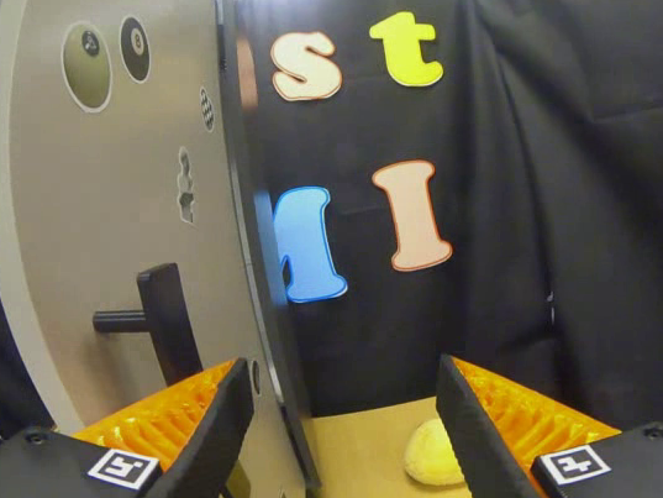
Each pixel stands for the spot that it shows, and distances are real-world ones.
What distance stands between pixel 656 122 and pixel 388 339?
0.875m

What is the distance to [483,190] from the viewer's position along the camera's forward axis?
98.3 cm

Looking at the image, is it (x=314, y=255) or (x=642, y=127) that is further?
(x=314, y=255)

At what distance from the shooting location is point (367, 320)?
3.315 ft

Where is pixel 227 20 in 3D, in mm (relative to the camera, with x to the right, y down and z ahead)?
(-133, -319, 406)

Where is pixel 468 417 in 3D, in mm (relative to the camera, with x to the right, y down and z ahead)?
(42, 62, 111)

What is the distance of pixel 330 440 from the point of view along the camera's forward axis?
0.864 m

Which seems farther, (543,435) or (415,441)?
(415,441)

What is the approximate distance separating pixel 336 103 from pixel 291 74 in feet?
0.479

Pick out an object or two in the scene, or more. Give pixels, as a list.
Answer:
- door (114, 169)

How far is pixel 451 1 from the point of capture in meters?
1.017

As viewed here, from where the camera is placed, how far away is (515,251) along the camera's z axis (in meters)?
0.975

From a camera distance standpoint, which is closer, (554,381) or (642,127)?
(642,127)

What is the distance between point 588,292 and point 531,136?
1.528 feet

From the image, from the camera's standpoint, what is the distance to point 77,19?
0.136 metres

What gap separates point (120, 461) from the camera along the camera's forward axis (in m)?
0.073

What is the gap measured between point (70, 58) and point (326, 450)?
3.077 feet

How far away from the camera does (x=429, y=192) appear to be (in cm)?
102.0
